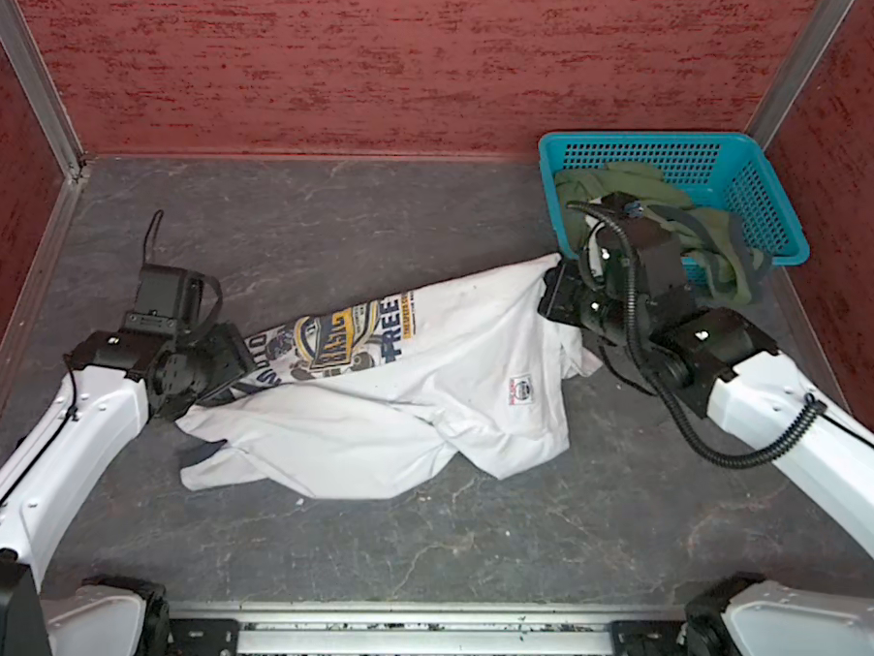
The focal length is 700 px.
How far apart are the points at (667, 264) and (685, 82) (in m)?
0.66
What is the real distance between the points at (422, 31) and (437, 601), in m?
0.77
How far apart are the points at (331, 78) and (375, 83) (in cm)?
7.2
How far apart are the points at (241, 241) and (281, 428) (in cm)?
35.1
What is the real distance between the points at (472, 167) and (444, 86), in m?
0.17
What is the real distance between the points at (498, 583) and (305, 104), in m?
0.77
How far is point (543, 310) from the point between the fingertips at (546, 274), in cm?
10.9
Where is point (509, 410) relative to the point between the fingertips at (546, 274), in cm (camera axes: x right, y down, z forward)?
-4.2, 16.4, 1.4
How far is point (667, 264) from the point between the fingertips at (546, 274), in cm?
23.4
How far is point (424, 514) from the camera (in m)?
0.86
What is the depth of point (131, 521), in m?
0.85
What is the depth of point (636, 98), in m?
1.17
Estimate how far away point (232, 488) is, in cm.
86.8
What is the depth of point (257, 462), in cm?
87.4
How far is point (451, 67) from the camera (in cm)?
111.9
